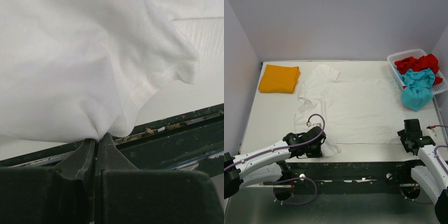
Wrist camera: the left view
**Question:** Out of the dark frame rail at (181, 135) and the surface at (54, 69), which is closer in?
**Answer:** The surface at (54, 69) is closer to the camera.

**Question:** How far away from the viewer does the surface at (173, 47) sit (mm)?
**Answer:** Its depth is about 148mm.

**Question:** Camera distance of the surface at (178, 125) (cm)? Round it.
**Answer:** 22cm from the camera.

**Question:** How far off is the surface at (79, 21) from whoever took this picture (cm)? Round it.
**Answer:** It's 13cm away.

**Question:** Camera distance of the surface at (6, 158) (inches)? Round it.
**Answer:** Estimated at 6in.

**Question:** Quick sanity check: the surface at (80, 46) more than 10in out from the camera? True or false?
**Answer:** false

